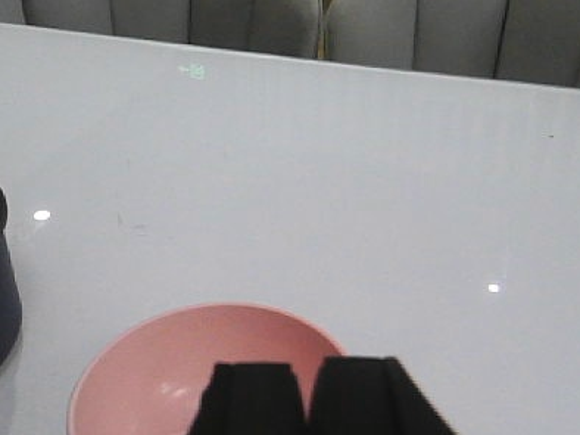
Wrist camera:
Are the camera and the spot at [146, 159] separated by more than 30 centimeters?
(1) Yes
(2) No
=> 1
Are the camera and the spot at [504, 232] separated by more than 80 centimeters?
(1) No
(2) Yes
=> 1
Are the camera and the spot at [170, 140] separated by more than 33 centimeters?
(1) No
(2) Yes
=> 2
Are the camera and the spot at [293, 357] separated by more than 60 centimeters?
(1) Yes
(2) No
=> 2
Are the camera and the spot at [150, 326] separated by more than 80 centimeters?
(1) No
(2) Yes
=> 1
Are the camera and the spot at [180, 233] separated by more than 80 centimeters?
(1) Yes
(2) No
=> 2
